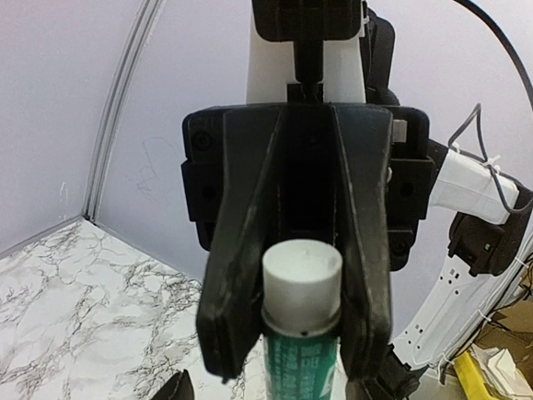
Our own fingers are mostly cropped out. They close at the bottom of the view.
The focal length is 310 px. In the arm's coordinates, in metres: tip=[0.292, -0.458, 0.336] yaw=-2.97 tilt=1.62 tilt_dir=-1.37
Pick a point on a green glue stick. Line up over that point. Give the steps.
Green glue stick: at (301, 311)
Where the gripper would land: (270, 387)
Gap right in the picture ≈ -0.011 m, ignoring height (the point only appears right of the landing spot because of the viewpoint)
Gap up in the picture ≈ -0.017 m, ignoring height (the point only appears above the landing spot because of the viewpoint)
Picture right, in the arm's axes = (cos(yaw), sin(yaw)) = (cos(-2.97), sin(-2.97)) = (-0.985, -0.171)
Picture up, in the arm's axes = (-sin(yaw), cos(yaw)) = (0.171, -0.985)
Move = gap right × picture right + gap up × picture up = -0.011 × (-0.985, -0.171) + (-0.017) × (0.171, -0.985) = (0.008, 0.019) m
New position = tip + move = (0.292, -0.458) + (0.008, 0.019) = (0.300, -0.439) m
Length of the move = √(0.008² + 0.019²) = 0.021 m
Lined up before the move (within 0.02 m)? 0.021 ≥ 0.02, so no
